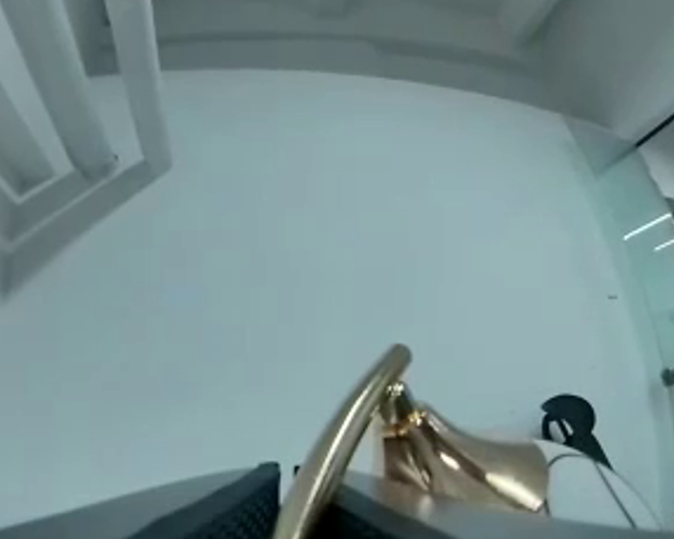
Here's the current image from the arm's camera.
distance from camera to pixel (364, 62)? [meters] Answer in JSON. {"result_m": 1.78}
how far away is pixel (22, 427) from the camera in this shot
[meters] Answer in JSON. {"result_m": 0.65}
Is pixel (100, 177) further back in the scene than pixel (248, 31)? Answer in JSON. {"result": false}
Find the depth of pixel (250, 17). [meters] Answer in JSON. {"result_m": 1.64}
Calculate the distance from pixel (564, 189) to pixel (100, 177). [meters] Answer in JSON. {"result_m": 1.93}
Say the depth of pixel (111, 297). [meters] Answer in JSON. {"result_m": 0.85}
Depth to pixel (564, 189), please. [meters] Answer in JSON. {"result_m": 1.57}
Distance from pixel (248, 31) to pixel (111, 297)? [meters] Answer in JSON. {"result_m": 1.52}
